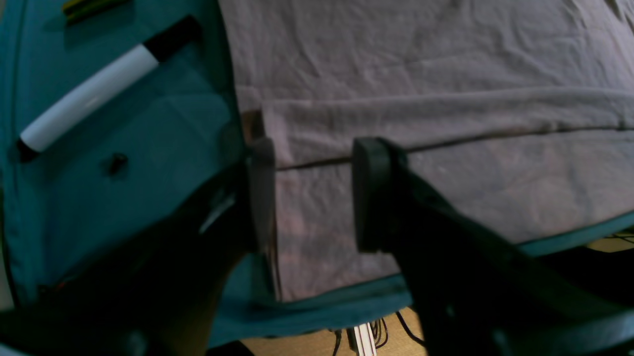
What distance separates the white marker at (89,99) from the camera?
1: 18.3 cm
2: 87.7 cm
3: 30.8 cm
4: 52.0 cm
1
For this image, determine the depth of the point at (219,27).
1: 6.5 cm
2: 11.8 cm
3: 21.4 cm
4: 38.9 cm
3
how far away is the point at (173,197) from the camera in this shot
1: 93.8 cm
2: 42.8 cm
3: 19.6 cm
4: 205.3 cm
3
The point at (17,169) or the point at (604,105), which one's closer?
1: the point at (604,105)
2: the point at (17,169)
2
